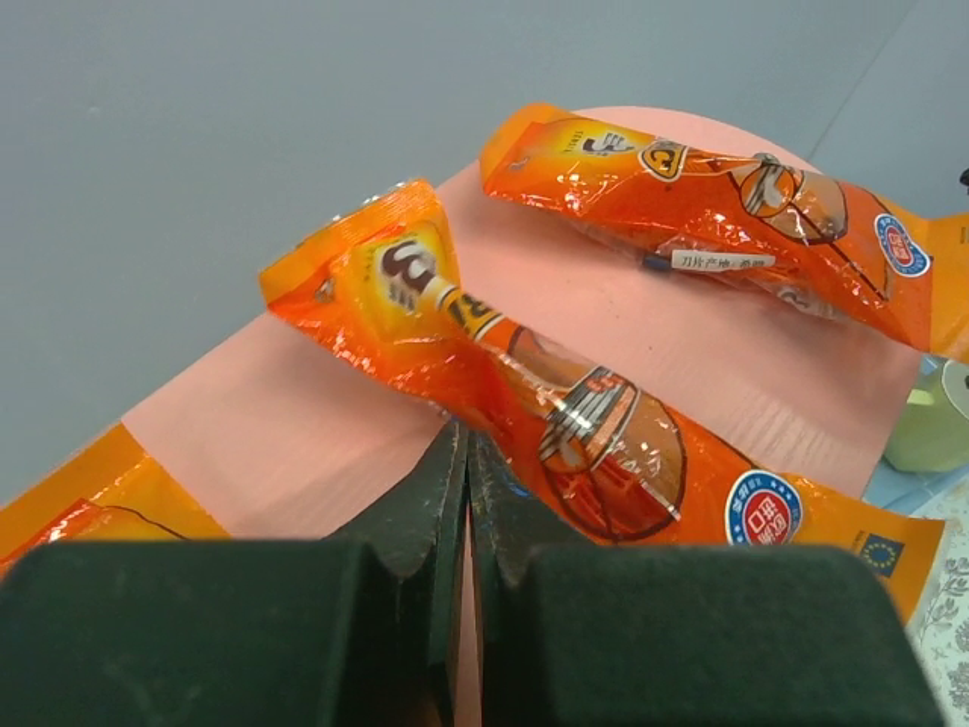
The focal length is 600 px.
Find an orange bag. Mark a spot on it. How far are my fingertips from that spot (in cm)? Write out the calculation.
Where the fingertips would meet: at (467, 441), depth ~ 14.9 cm
Orange bag: at (803, 235), depth ~ 18.5 cm
Ahead = object depth - fingertip depth = 18.5 - 14.9 = 3.6 cm
Right of the fingertips ~ 10.5 cm
Down from the fingertips ~ -6.0 cm
Straight-line distance = sqrt(ahead**2 + right**2 + down**2) = sqrt(3.6**2 + 10.5**2 + (-6.0)**2) = 12.6 cm
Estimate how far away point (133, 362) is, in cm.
39.1
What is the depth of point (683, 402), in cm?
18.8
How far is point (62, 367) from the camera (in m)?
0.362
